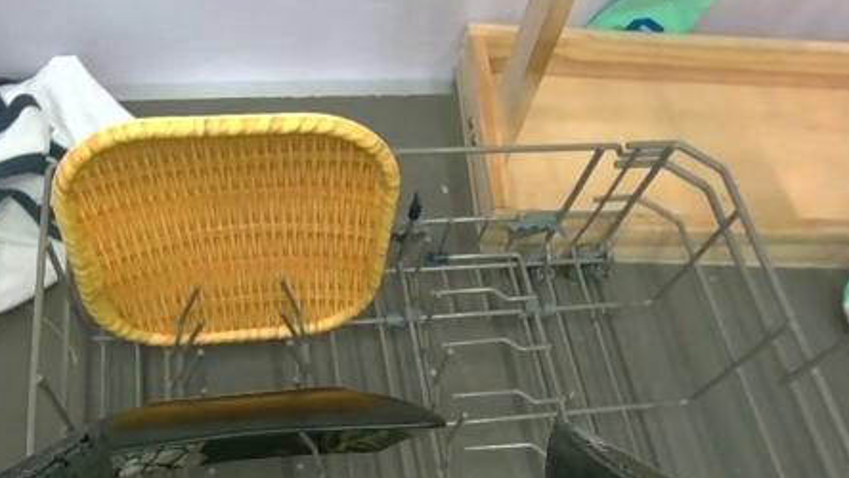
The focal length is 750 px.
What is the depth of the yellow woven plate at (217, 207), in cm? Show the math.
Physical size ≈ 19.6 cm
Edges: (63, 236), (392, 221)
Size in pixels = √((392 - 63)² + (236 - 221)²) = 329 px
Distance from the camera = focal length · physical size / size in pixels = 750 · 19.6 / 329 = 44.7 cm
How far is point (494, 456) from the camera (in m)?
0.561
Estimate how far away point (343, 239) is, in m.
0.482
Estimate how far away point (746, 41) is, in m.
0.744
